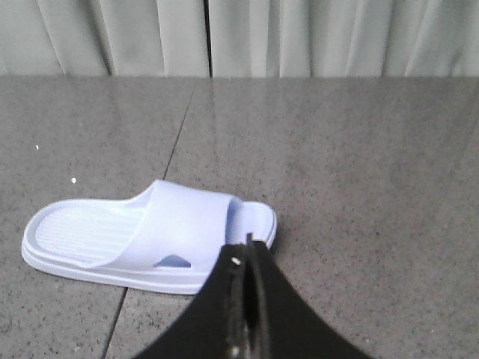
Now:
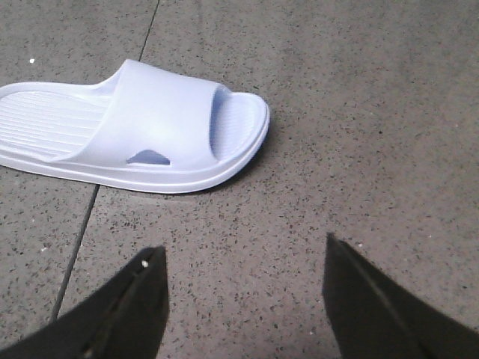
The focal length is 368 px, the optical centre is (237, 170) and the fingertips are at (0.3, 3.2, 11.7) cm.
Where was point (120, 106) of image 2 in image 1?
[150, 218]
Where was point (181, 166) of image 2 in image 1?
[200, 268]
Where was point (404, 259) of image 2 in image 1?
[409, 353]
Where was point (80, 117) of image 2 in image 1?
[115, 227]
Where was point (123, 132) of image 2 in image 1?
[153, 240]
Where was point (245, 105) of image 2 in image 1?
[255, 212]
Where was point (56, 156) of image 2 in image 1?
[93, 263]
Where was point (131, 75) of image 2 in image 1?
[160, 193]
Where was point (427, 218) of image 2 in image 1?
[428, 313]
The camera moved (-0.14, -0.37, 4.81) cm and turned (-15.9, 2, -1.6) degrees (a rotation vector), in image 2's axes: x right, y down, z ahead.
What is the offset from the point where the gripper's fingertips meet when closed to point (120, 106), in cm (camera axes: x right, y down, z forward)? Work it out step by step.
Match in image 1: (150, 218)
Lens distortion: small
Without the rotation = (150, 218) rotated by (15.9, -2, 1.6) degrees = (136, 113)
Disparity in x = 136 - 120 = 16 px
Pixels from centre = 136 - 237 = -101 px
Depth = (focal length * move right - pixels from centre * move ahead) / disparity = (368 * (-0.14) - (-101) * 4.81) / 16 = (-51.52 - (-485.81)) / 16 = 434.29 / 16 = 27.1 cm
Right of the camera = (x - centre x) * depth / focal length = (120 - 237) * 27.1 / 368 = -8.6 cm
Down from the camera = (y - centre y) * depth / focal length = (106 - 170) * 27.1 / 368 = -4.7 cm
From the fingertips = (right, down, depth) - fingertips = (-8.6, -4.7, 27.1) - (0.3, 3.2, 11.7) = (-8.9, -7.9, 15.4) cm
Between the fingers? no
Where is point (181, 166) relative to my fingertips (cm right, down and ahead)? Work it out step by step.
Match in image 1: (200, 268)
Lens distortion: small
Without the rotation = (200, 268) rotated by (15.9, -2, 1.6) degrees = (187, 163)
Disparity in x = 187 - 181 = 6 px, too small to triangulate
Estimated depth ~ 27.5 cm
Right of the camera = (x - centre x) * depth / focal length = (181 - 237) * 27.5 / 368 = -4.2 cm
Down from the camera = (y - centre y) * depth / focal length = (166 - 170) * 27.5 / 368 = -0.3 cm
From the fingertips = (right, down, depth) - fingertips = (-4.2, -0.3, 27.5) - (0.3, 3.2, 11.7) = (-4.5, -3.5, 15.8) cm
Between the fingers? no
